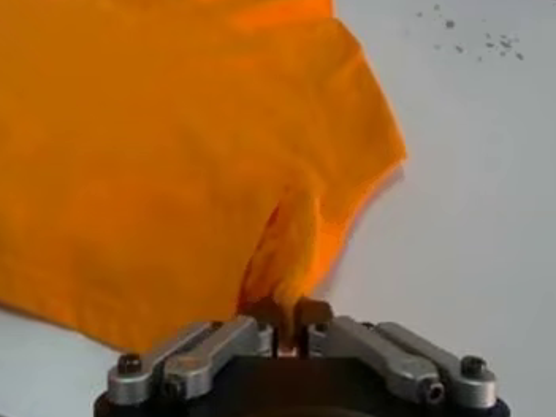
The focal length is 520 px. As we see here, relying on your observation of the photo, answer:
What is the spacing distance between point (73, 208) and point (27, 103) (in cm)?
8.9

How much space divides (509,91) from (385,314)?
0.870ft

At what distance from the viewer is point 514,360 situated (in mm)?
268

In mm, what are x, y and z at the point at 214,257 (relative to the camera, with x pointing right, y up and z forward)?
(-34, -25, 273)

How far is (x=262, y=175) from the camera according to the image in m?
0.31

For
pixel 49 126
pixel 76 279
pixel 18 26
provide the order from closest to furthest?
1. pixel 76 279
2. pixel 49 126
3. pixel 18 26

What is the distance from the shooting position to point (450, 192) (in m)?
0.34

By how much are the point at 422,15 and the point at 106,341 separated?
41.4 centimetres

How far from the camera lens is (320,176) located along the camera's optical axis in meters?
0.32

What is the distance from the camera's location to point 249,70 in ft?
1.23

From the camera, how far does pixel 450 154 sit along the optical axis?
1.198ft

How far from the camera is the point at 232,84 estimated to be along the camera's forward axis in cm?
36.1

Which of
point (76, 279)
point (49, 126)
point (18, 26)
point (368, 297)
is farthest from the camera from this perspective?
point (18, 26)

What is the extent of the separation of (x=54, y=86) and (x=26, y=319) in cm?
16.2

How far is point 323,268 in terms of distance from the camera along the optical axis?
10.88 inches

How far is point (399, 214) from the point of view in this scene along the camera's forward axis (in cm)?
31.7

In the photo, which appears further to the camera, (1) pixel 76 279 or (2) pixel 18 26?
(2) pixel 18 26

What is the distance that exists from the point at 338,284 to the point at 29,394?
152mm

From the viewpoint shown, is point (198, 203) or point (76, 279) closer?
point (76, 279)

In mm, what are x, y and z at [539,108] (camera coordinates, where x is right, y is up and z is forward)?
(214, 82, 429)

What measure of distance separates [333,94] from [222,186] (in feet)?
0.41

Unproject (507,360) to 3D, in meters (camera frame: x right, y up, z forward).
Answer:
(0.115, -0.076, 0.268)

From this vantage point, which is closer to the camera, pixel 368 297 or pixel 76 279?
pixel 76 279
